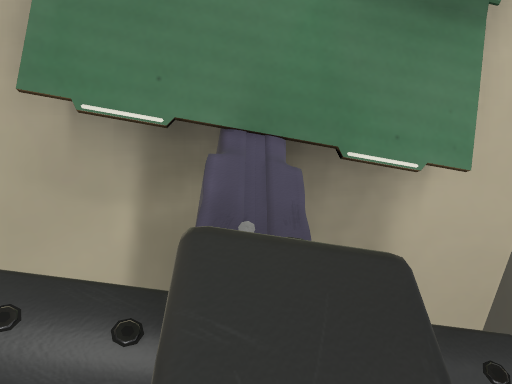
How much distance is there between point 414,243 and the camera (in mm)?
198

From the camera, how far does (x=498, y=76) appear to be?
176 millimetres

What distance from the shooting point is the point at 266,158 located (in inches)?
4.99

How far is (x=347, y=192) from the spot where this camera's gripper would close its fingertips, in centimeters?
5.5

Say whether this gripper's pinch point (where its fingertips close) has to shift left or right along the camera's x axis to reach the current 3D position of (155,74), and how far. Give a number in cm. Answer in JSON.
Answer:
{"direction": "left", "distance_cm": 2.7}

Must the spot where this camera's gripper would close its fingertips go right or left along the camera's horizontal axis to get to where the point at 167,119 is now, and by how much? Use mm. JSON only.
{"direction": "left", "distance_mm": 23}

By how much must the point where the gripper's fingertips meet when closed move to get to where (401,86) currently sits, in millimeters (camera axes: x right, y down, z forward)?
(51, -18, -13)

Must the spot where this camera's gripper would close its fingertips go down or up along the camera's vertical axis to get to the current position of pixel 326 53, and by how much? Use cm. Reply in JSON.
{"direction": "up", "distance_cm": 2.8}

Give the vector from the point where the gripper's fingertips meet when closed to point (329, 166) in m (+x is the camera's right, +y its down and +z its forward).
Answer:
(0.033, 0.006, 0.026)

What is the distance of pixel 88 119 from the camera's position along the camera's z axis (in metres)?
0.170

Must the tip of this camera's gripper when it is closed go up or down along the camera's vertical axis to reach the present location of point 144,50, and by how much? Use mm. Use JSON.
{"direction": "up", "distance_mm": 26}

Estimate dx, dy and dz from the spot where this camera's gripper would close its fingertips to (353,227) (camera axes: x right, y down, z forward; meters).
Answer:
(0.046, 0.033, 0.036)

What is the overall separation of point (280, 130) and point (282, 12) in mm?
39

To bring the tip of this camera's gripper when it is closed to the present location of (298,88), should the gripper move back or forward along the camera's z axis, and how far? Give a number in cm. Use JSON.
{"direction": "back", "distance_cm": 1.8}

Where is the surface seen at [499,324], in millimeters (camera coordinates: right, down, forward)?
(375, 204, 680)

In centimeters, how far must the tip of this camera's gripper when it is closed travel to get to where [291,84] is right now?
2.9

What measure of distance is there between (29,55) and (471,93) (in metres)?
0.140

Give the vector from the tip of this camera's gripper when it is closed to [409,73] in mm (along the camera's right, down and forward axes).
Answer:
(54, -22, -12)

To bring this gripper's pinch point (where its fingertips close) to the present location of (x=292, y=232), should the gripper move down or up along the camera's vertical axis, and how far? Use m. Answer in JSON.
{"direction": "down", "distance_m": 0.027}

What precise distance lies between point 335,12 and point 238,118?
0.162ft
